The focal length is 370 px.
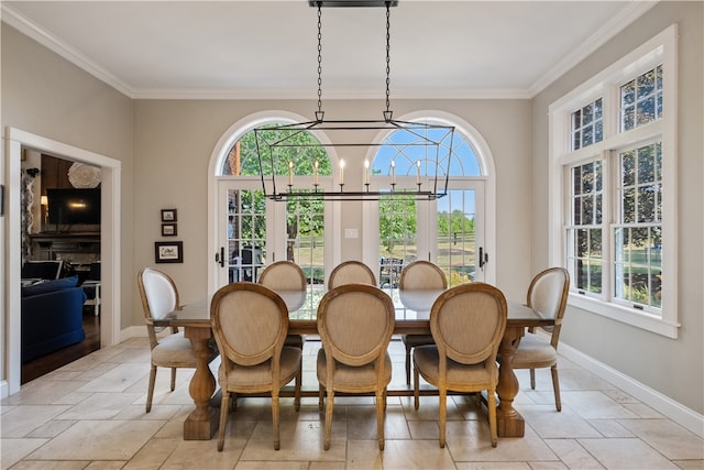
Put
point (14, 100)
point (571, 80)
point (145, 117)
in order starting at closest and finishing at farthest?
point (14, 100) → point (571, 80) → point (145, 117)

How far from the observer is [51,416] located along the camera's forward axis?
250 centimetres

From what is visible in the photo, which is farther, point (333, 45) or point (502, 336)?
point (333, 45)

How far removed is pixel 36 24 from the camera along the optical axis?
3.01 m

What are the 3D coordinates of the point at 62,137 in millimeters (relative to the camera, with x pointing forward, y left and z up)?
(3379, 2680, 905)

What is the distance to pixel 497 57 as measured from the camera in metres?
3.61

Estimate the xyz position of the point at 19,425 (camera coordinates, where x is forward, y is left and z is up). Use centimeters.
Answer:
(238, 216, -124)

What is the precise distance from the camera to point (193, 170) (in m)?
4.46

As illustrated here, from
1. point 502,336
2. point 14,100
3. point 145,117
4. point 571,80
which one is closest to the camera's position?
point 502,336

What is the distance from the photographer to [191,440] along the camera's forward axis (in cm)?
221

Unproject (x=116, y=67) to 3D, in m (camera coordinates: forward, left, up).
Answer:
(3.81, 2.46, 1.74)

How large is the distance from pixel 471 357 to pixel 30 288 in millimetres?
4128

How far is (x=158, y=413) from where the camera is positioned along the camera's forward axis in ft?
8.34

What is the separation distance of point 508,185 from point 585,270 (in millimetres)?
1340

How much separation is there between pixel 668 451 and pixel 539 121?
3.38m

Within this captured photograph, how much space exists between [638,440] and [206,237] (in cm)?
434

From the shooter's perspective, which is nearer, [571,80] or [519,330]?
[519,330]

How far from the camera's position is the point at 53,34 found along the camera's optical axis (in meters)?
3.16

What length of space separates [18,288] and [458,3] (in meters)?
4.10

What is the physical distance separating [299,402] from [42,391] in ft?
6.90

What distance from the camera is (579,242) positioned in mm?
3754

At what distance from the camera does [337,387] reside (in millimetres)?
2113
